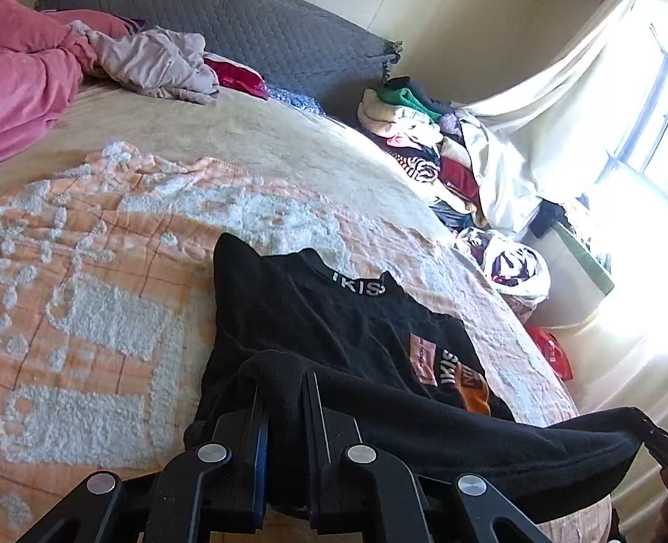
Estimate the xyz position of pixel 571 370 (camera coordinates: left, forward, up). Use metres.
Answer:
(-1.201, 1.441, -0.450)

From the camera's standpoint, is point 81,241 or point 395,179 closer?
point 81,241

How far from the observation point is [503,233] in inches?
75.94

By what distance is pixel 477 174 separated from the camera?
5.962 feet

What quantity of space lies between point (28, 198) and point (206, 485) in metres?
0.436

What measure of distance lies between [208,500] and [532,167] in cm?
238.4

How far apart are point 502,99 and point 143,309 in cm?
216.6

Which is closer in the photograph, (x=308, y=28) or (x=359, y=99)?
(x=308, y=28)

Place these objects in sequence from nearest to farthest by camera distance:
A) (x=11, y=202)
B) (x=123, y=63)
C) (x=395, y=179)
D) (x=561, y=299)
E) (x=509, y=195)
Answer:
(x=11, y=202)
(x=123, y=63)
(x=395, y=179)
(x=561, y=299)
(x=509, y=195)

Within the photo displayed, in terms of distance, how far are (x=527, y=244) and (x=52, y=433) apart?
2294 mm

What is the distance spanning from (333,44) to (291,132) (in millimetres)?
1088

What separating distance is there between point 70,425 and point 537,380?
700 millimetres

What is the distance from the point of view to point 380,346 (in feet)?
1.280

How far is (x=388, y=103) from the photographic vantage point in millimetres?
1833

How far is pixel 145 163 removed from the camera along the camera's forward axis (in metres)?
0.472

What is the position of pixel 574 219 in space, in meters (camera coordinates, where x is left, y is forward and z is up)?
(-1.488, 1.813, 0.341)

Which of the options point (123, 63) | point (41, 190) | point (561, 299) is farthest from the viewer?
point (561, 299)

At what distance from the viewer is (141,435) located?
0.658 feet

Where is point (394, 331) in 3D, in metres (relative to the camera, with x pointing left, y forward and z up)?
(-0.075, 0.429, -0.072)

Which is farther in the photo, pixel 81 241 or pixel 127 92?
pixel 127 92

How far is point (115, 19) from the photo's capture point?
86.8 cm

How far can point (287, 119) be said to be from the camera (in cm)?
131.3

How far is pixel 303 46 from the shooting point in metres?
1.744
